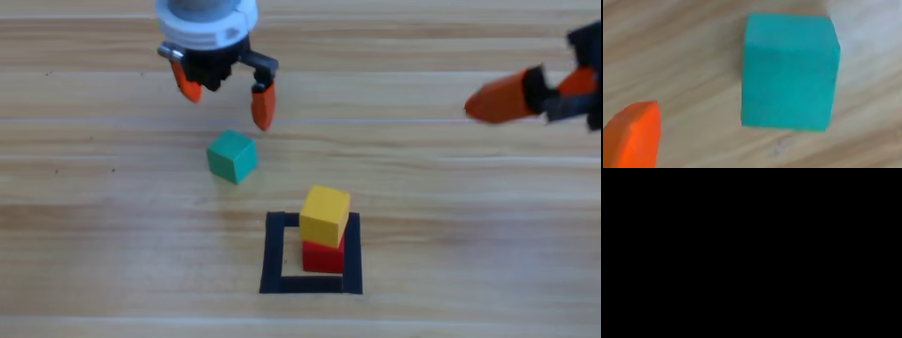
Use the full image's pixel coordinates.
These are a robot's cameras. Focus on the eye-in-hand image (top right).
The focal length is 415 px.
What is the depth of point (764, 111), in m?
0.18
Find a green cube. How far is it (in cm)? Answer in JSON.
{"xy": [790, 72], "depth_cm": 17.2}
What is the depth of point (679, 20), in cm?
20.6
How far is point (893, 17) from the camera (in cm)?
20.0
